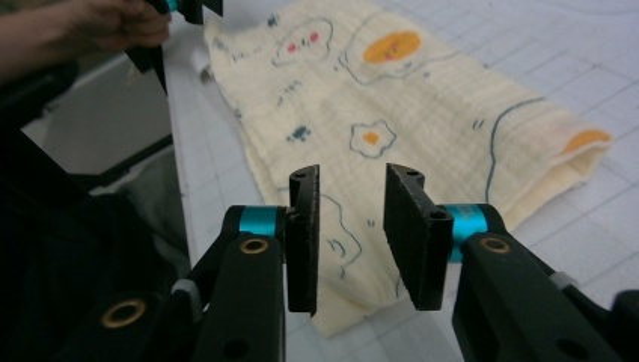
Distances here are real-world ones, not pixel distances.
Measured point to point, the spot at 493,46 and the spot at 56,305 are 13.5 in apart.
Between the spot at 282,62 and the spot at 493,46, the lens is nearest to the spot at 493,46.
From where the picture was taken, the spot at 472,103 is about 6.5 in away.
Seen from the camera, the spot at 172,273 lies at a depth of 11.7 in.
Looking through the camera, the spot at 383,20 is about 9.7 in away.
